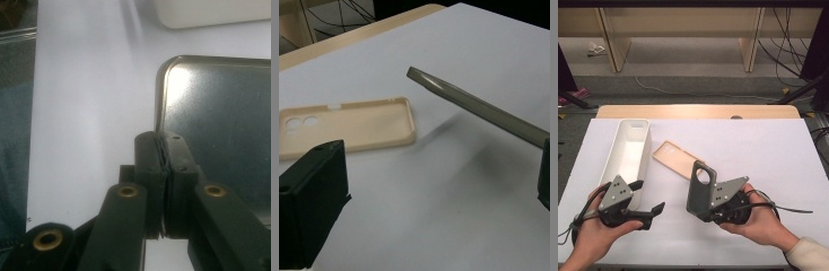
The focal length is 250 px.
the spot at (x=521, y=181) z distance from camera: 10 in
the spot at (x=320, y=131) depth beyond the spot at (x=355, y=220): 3 in
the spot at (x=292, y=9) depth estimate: 61 in
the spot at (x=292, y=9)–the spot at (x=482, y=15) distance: 55 in
